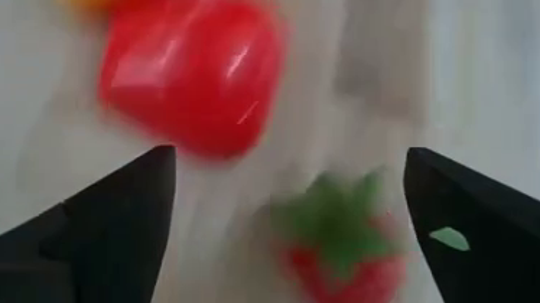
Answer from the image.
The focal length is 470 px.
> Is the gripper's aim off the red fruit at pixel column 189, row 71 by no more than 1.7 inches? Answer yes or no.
Yes.
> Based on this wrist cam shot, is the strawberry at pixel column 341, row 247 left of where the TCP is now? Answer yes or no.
No.
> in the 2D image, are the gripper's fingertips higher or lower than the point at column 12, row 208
Higher.
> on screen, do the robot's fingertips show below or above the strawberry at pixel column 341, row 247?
Above.
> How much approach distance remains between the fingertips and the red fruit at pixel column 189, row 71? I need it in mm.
29
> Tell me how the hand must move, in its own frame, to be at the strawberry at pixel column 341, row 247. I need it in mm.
right: 16; down: 33; forward: 11
